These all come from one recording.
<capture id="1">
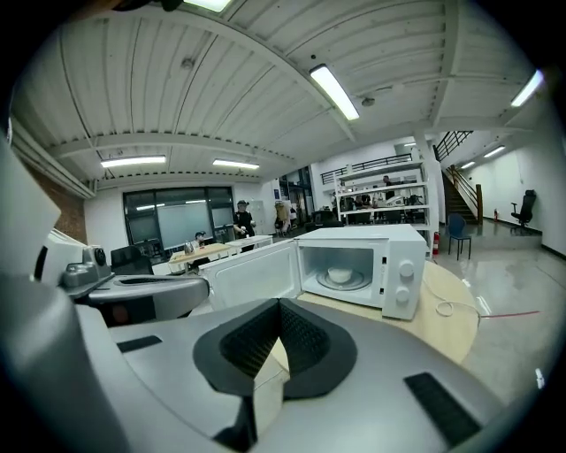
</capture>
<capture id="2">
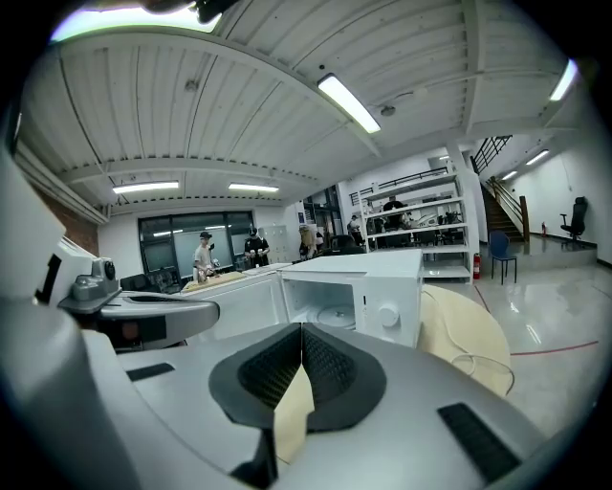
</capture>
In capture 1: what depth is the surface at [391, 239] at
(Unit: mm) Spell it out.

Two hundred ninety-four millimetres.

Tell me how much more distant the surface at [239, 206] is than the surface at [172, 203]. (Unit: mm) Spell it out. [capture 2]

One thousand two hundred thirty-one millimetres.

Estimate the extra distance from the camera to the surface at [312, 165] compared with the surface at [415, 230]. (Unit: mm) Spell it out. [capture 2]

Nine hundred fifty-five millimetres.

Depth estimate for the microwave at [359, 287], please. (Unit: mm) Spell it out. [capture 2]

Three hundred four millimetres.

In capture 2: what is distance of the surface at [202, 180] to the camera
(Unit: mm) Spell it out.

Two thousand six hundred seventy-six millimetres.

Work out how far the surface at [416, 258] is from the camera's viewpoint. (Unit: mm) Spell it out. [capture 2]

Three hundred sixteen millimetres.

